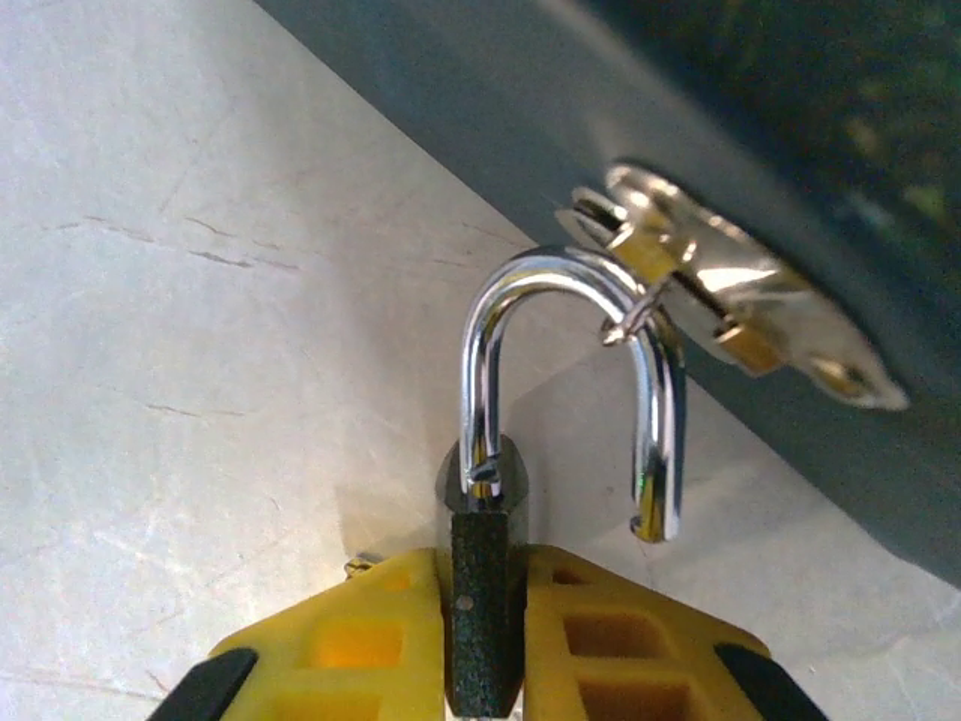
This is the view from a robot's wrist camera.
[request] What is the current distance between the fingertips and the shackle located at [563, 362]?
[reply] 1.5 inches
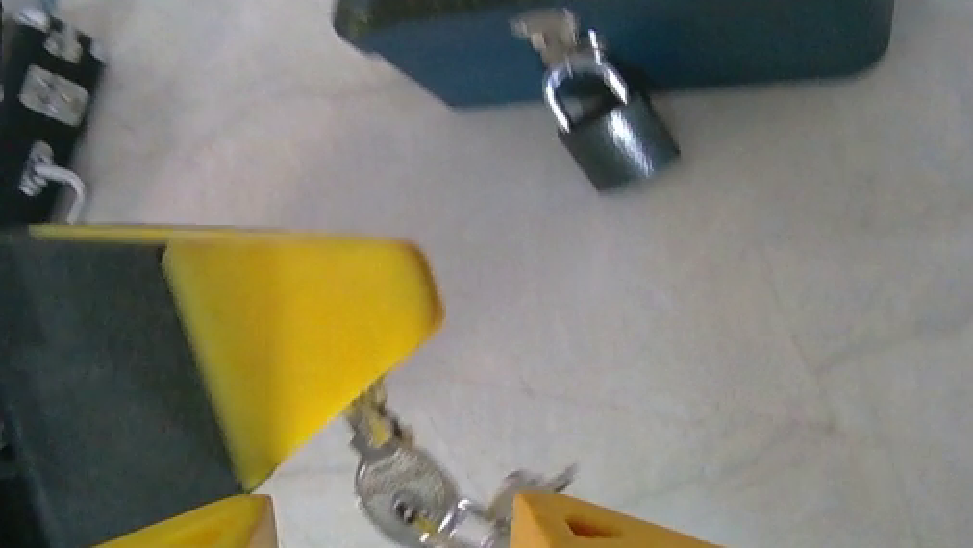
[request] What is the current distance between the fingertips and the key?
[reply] 1.1 inches
